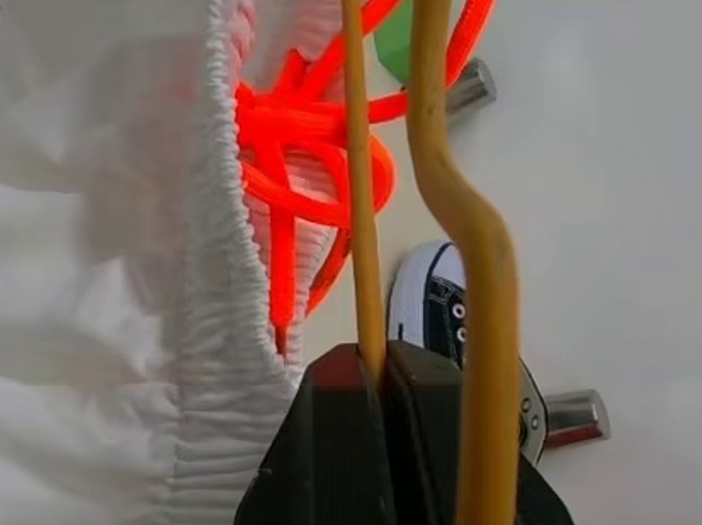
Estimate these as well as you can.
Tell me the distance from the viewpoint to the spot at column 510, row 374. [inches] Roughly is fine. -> The spot at column 510, row 374 sits about 2 in away.
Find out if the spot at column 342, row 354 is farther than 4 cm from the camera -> yes
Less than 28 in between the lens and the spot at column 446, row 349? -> yes
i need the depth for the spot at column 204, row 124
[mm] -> Estimated at 109 mm.
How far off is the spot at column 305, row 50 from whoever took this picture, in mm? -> About 138 mm.
